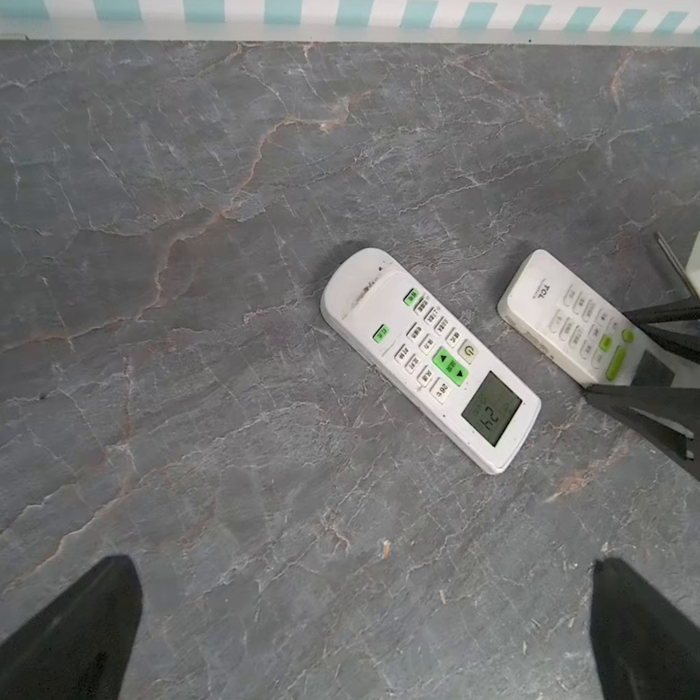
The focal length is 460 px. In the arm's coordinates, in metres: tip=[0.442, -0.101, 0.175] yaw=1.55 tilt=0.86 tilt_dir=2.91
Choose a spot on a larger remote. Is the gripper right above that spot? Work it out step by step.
Larger remote: at (431, 357)
Going straight down, the gripper lands at: (279, 544)
Error right in the picture ≈ 0.082 m
Error up in the picture ≈ 0.096 m
Picture right, in the arm's axes = (cos(yaw), sin(yaw)) = (cos(1.55), sin(1.55)) = (0.021, 1.000)
Picture up, in the arm's axes = (-sin(yaw), cos(yaw)) = (-1.000, 0.021)
Move = error right × picture right + error up × picture up = 0.082 × (0.021, 1.000) + 0.096 × (-1.000, 0.021) = (-0.094, 0.084) m
Target = tip + move = (0.442, -0.101) + (-0.094, 0.084) = (0.348, -0.017) m
Length of the move = √((-0.094)² + 0.084²) = 0.126 m
Lined up (within 0.02 m)? 0.126 ≥ 0.02, so no
